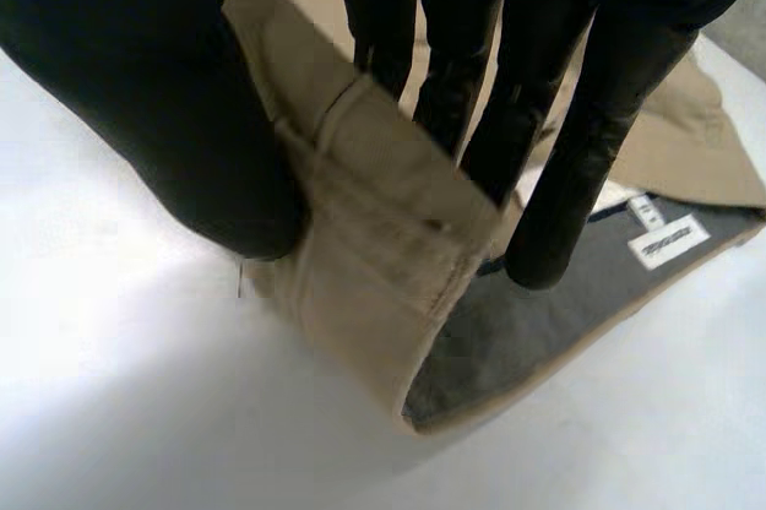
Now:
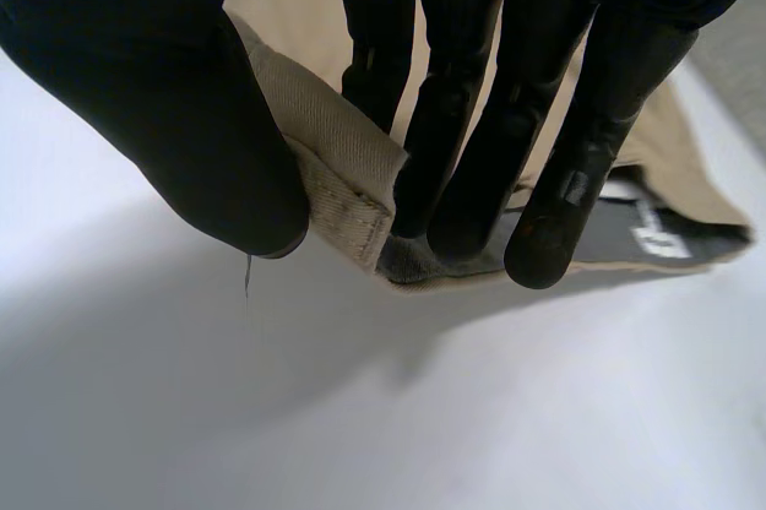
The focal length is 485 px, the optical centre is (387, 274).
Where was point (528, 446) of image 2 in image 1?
[613, 484]
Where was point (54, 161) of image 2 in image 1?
[55, 247]
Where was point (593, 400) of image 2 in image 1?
[680, 417]
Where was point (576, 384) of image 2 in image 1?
[656, 401]
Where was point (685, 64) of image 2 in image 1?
[709, 38]
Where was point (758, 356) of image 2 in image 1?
out of view
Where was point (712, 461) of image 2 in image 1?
out of view
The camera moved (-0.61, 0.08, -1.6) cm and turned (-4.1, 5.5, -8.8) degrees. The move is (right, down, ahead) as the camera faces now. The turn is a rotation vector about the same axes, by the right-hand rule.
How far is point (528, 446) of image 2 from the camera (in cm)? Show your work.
Same point in image 1: (613, 484)
Lens distortion: small
Without the rotation = (613, 484) rotated by (4.1, -5.5, 8.8) degrees = (524, 464)
Parallax in y = 464 - 446 = 18 px
Pixels from centre = 464 - 274 = 190 px
Depth = (focal length × move down - pixels from centre × move ahead) / parallax = (485 × 0.08 - 190 × (-1.6)) / 18 = (38.8 - (-304)) / 18 = 342.8 / 18 = 19.0 cm
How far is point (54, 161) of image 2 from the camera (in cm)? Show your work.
Same point in image 1: (55, 247)
Lens distortion: small
Without the rotation = (55, 247) rotated by (4.1, -5.5, 8.8) degrees = (-11, 150)
Parallax in x = -11 - 54 = -65 px
Pixels from centre = -11 - 387 = -398 px
Depth = (focal length × move right - pixels from centre × move ahead) / parallax = (485 × (-0.61) - (-398) × (-1.6)) / (-65) = (-295.85 - 636.8) / (-65) = -932.65 / (-65) = 14.3 cm
